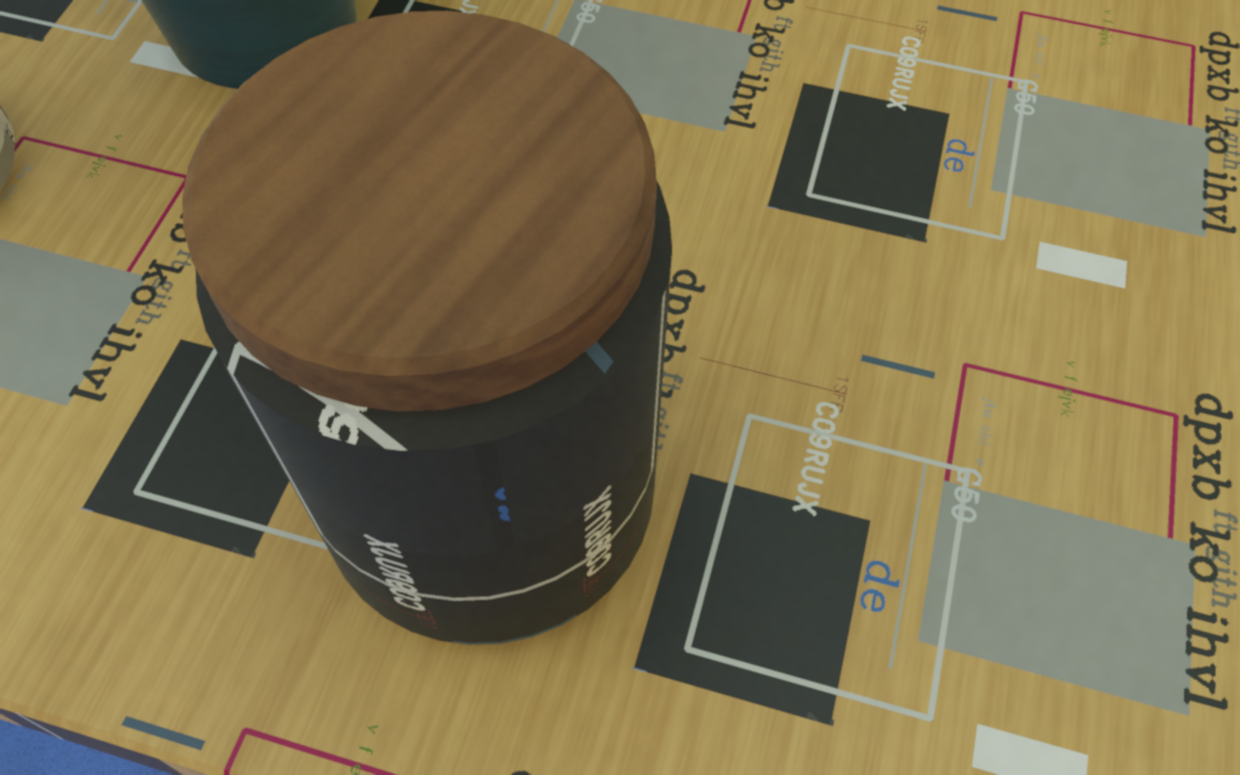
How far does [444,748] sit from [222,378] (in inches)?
4.88

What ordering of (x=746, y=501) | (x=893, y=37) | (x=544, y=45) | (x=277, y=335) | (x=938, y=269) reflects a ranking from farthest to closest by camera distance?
(x=893, y=37)
(x=938, y=269)
(x=746, y=501)
(x=544, y=45)
(x=277, y=335)

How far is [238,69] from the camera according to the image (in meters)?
0.366

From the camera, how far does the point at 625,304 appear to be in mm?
191

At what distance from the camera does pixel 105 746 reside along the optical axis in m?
0.279

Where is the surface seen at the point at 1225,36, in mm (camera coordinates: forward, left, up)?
(391, -210, 122)

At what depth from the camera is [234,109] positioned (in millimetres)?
197

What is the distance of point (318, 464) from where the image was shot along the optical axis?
20.1 cm

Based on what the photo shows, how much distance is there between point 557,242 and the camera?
0.598 ft

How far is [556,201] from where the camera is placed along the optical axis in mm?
187

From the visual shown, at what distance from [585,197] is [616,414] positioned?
0.137ft

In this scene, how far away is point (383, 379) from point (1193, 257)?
10.74 inches

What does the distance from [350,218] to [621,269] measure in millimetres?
45

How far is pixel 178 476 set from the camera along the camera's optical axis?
0.995ft

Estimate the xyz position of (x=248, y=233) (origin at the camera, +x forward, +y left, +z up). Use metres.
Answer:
(0.183, 0.060, 0.025)

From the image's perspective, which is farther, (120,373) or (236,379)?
(120,373)

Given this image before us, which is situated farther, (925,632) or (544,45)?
(925,632)
